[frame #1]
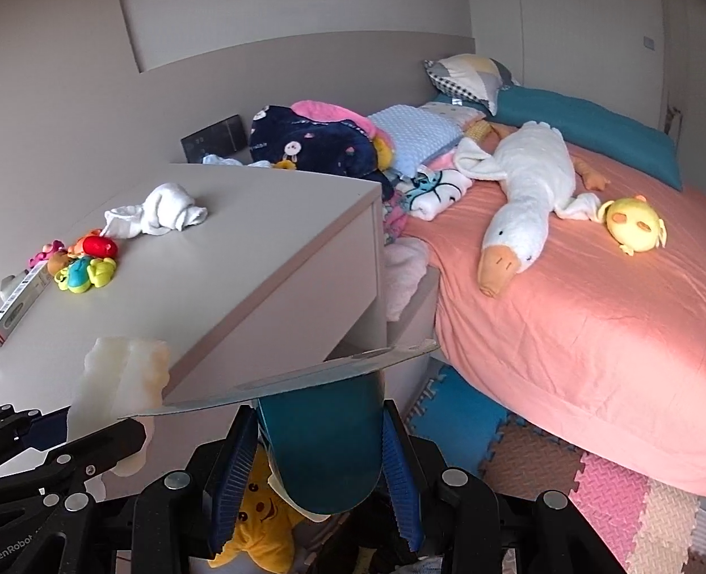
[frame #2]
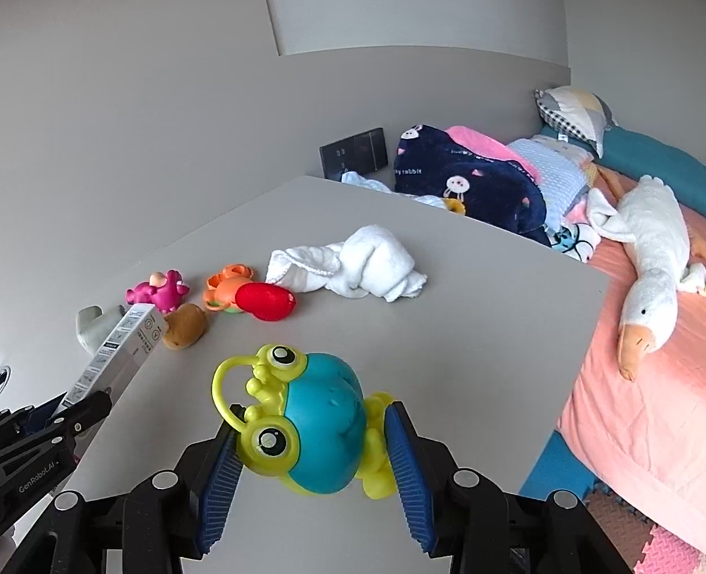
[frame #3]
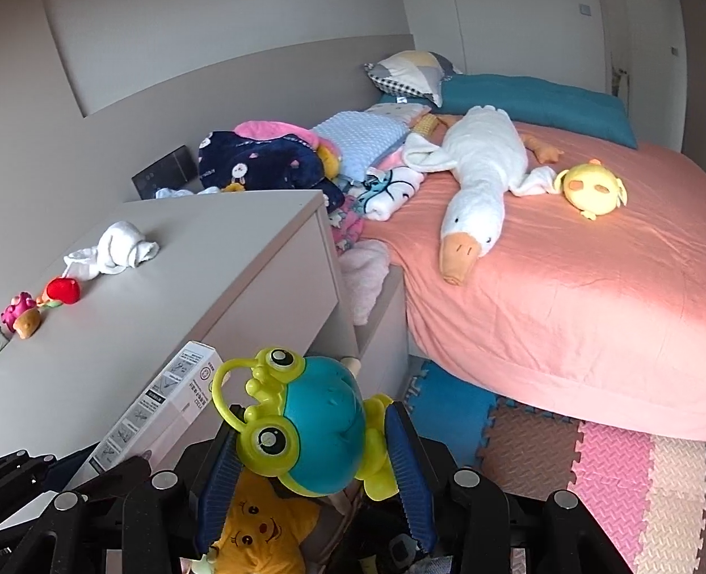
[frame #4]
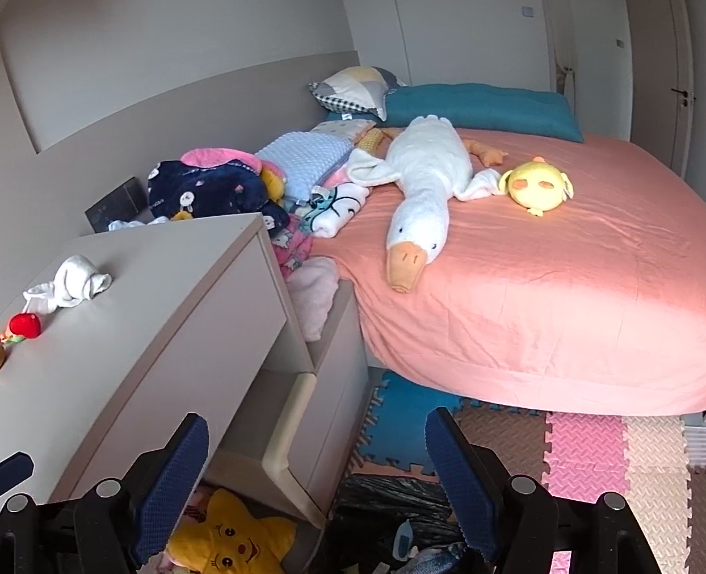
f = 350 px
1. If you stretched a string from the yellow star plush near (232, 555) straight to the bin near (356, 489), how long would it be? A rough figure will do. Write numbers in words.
thirty-five centimetres
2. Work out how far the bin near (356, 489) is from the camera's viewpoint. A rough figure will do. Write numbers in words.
sixty-three centimetres
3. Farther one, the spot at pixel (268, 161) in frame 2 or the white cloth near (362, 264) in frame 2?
the spot at pixel (268, 161) in frame 2
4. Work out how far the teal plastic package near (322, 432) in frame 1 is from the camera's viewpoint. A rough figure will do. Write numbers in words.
ten centimetres
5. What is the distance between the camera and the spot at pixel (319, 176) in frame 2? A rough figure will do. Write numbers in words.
sixty-one centimetres
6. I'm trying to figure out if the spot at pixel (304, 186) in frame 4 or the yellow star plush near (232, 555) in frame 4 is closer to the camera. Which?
the yellow star plush near (232, 555) in frame 4
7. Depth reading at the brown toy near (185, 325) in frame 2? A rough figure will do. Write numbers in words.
twenty-seven centimetres
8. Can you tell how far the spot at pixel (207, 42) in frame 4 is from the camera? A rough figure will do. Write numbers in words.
eighty-nine centimetres
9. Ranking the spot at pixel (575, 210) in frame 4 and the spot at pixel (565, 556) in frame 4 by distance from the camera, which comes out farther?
the spot at pixel (575, 210) in frame 4
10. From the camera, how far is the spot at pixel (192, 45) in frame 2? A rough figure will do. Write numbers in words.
thirty-five centimetres
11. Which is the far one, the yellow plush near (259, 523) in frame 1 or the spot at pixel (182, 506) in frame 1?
the yellow plush near (259, 523) in frame 1
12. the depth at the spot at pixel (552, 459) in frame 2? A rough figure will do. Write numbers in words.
eighty-one centimetres
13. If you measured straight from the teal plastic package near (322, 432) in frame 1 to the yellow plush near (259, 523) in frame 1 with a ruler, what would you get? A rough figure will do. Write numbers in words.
seventy-nine centimetres
